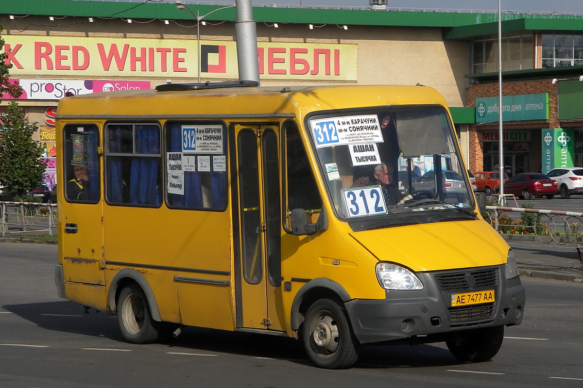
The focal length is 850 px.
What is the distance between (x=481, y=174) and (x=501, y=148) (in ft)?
19.9

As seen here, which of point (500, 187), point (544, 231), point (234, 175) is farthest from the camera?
point (500, 187)

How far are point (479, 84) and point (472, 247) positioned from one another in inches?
2073

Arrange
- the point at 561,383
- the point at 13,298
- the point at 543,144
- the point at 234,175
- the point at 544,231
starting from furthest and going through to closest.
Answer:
1. the point at 543,144
2. the point at 544,231
3. the point at 13,298
4. the point at 234,175
5. the point at 561,383

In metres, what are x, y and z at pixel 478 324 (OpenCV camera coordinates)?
(1.57, 1.10, 7.14)

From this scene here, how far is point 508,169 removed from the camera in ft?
193

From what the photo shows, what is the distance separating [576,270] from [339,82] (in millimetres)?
43363

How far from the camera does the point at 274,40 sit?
5628 centimetres

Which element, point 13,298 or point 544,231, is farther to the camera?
point 544,231

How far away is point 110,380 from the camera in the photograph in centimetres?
742

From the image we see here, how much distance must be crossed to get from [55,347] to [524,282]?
8.57m

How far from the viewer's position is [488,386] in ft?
22.4

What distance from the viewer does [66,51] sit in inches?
2085

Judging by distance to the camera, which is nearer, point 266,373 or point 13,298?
point 266,373

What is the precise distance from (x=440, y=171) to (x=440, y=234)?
0.85m

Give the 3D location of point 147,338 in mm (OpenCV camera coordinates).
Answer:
(-1582, 1598, 9352)

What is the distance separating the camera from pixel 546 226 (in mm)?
19078

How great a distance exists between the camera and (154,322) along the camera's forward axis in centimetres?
930

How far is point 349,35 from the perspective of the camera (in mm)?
57000

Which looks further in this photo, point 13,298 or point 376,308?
point 13,298

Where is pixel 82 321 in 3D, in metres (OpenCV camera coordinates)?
(-2.81, 1.72, 11.41)

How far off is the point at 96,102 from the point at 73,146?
2.24 feet

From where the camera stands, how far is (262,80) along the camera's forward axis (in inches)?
2216
